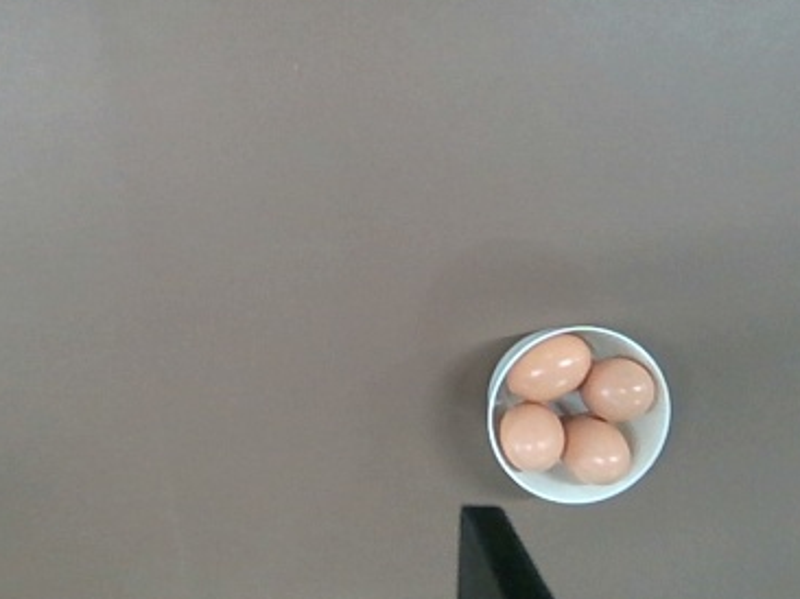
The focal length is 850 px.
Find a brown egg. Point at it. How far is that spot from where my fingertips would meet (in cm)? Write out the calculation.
Where the fingertips would meet: at (218, 523), depth: about 16.4 cm
Brown egg: at (554, 366), depth: about 54.1 cm
Forward = object depth - fingertip depth = 54.1 - 16.4 = 37.7 cm
Right of the fingertips: about 19.0 cm
Down from the fingertips: about 3.7 cm
Distance = sqrt(forward^2 + right^2 + down^2) = sqrt(37.7^2 + 19.0^2 + 3.7^2) = 42.4 cm
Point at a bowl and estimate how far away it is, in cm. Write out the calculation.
Position in the image: (645, 431)
Edge pixels: (488, 415), (669, 415)
Apparent size = 669 - 488 = 181 px
Physical size: about 11.5 cm
Depth = focal length * physical size / apparent size = 850 * 11.5 / 181 = 54.0 cm
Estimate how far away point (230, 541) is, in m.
0.596
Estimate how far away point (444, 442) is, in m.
0.588
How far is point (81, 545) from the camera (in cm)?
59.8
